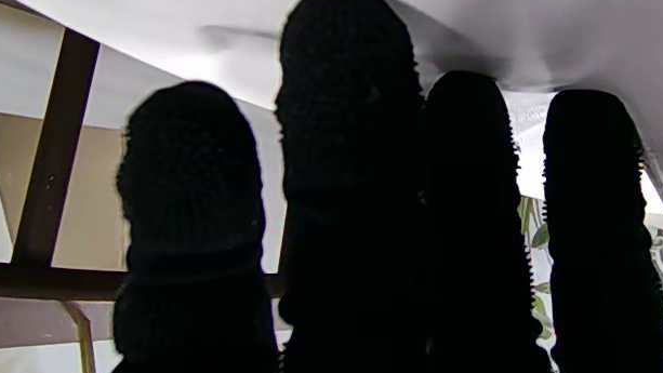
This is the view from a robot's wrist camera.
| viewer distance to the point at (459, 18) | 9.6 centimeters |
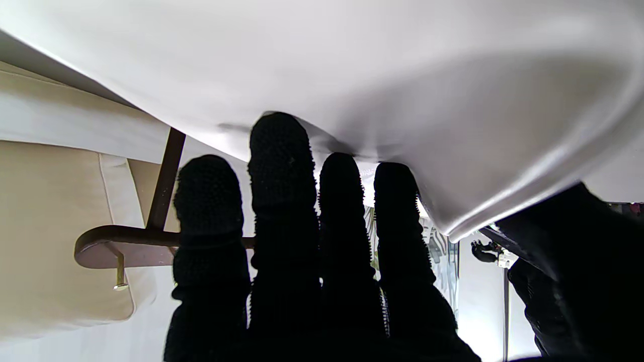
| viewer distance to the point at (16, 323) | 28.4 centimeters |
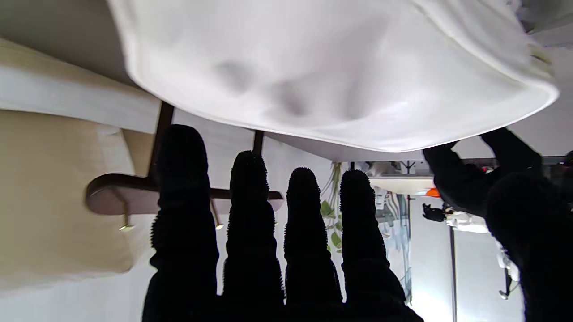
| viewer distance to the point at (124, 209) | 24.5 centimeters |
